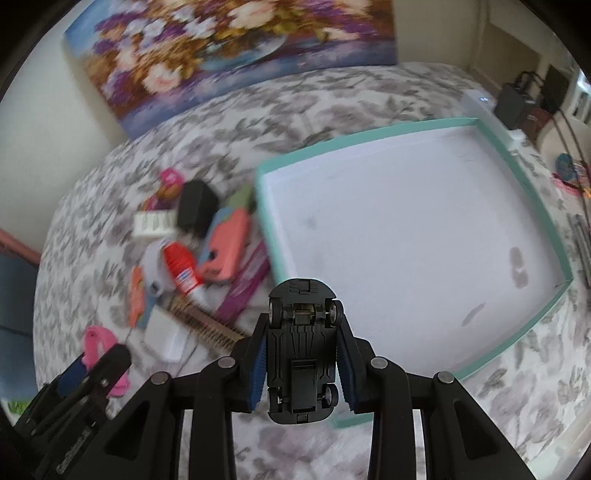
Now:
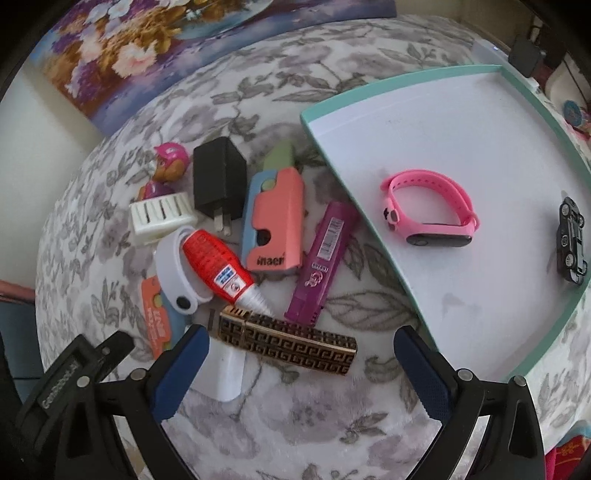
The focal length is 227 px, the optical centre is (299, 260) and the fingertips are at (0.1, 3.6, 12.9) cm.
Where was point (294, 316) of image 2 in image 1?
[221, 313]
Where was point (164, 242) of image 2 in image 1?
[152, 245]
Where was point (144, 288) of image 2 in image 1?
[134, 273]
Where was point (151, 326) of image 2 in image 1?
[133, 301]
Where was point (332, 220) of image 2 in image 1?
[260, 251]
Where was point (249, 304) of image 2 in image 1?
[195, 297]
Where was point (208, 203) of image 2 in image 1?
[183, 225]
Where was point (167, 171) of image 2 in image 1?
[166, 192]
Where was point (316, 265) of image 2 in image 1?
[242, 280]
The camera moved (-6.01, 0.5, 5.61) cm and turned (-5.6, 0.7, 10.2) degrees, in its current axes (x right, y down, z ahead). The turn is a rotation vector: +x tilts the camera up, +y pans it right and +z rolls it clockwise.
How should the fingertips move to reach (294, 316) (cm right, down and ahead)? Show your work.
Same point in image 1: (221, 313)
Lens distortion: too large to triangulate
Estimated depth ≈ 13.6 cm
Right of the camera = (x - centre x) * depth / focal length = (294 - 299) * 13.6 / 227 = -0.3 cm
Down from the camera = (y - centre y) * depth / focal length = (316 - 260) * 13.6 / 227 = 3.4 cm
From the fingertips = (right, down, depth) - fingertips = (-0.3, 3.4, 13.6) - (0.1, 3.6, 12.9) = (-0.4, -0.2, 0.7) cm
If I closed now, would that point be between the fingertips? maybe
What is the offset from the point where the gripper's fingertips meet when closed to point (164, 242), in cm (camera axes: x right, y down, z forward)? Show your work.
Same point in image 1: (152, 245)
Lens distortion: too large to triangulate
Estimated depth ≈ 12.8 cm
Right of the camera ≈ -8.7 cm
Down from the camera ≈ -1.2 cm
From the fingertips = (right, down, depth) - fingertips = (-8.7, -1.2, 12.8) - (0.1, 3.6, 12.9) = (-8.8, -4.8, -0.1) cm
If I closed now, would that point be between the fingertips? no
